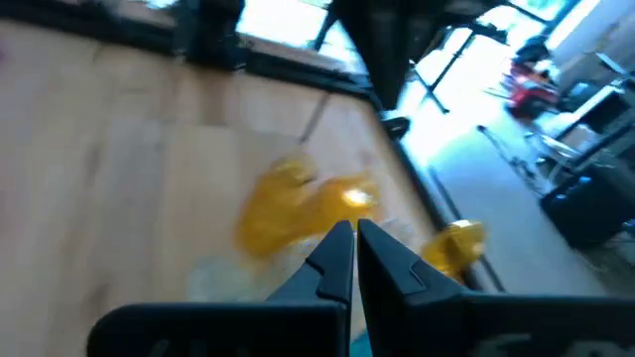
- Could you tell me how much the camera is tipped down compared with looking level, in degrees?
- 42°
